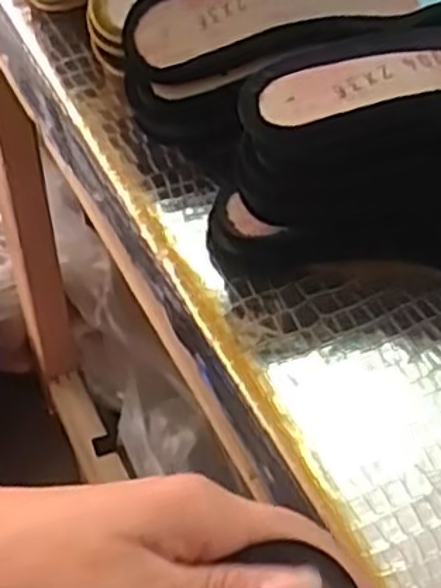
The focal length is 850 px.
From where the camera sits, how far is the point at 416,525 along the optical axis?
0.35m

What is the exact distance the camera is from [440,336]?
40.8 centimetres

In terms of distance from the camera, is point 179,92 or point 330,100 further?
point 179,92

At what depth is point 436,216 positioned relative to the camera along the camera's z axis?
38.9 centimetres

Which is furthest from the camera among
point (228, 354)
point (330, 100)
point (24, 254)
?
point (24, 254)

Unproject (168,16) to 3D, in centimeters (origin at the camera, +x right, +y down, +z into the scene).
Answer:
(-2.7, -14.2, 43.0)

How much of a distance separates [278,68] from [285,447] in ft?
0.55

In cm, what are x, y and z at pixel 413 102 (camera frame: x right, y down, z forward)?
(7.9, -7.9, 35.0)

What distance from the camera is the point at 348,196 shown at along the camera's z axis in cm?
38.7

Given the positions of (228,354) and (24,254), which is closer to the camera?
(228,354)

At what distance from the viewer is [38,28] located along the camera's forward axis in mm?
511

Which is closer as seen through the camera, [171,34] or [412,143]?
[412,143]

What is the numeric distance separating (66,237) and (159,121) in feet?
1.84

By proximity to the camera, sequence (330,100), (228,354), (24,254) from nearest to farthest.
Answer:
(330,100) < (228,354) < (24,254)

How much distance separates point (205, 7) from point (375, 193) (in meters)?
0.13

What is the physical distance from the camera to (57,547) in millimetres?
264

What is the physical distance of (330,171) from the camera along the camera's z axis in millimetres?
376

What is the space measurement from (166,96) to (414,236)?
0.469 ft

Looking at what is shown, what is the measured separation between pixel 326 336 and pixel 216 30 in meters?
0.16

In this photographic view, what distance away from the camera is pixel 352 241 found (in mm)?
403

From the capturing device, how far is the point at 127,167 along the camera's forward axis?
1.476 ft

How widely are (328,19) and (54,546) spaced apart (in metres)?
0.29

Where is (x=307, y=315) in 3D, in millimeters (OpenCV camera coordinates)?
(42, 10, 413)
